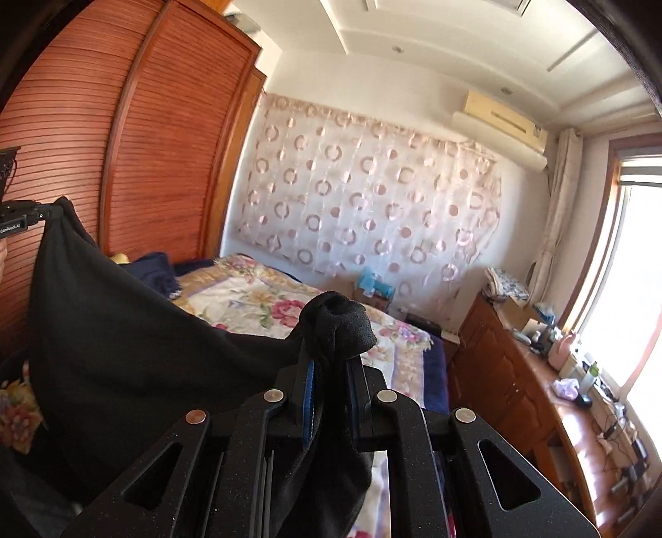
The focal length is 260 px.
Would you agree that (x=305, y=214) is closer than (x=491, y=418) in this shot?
No

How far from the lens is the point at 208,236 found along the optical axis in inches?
58.14

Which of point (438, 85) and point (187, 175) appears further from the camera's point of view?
point (438, 85)

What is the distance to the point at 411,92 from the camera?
5.273ft

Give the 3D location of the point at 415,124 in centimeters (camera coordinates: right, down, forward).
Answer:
(67.2, -124.7, 168.4)

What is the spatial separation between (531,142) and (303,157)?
6.215 ft

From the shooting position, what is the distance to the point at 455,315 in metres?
1.967

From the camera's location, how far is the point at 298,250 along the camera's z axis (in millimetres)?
2241

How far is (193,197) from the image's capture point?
1203mm

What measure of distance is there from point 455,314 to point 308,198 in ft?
5.136

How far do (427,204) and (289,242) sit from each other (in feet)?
3.978

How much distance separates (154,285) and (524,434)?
1.439 meters

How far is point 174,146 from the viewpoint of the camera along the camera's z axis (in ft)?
2.985

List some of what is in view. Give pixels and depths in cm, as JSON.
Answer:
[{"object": "cluttered wooden cabinet", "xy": [538, 393], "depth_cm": 78.1}, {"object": "cloth", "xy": [124, 351], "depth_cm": 13.0}]

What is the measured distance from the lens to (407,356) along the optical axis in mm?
1190

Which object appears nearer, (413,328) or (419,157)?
(413,328)

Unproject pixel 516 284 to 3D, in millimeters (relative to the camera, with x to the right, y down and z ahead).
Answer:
(1377, 15, 1554)

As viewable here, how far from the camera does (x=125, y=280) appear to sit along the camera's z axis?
163 millimetres
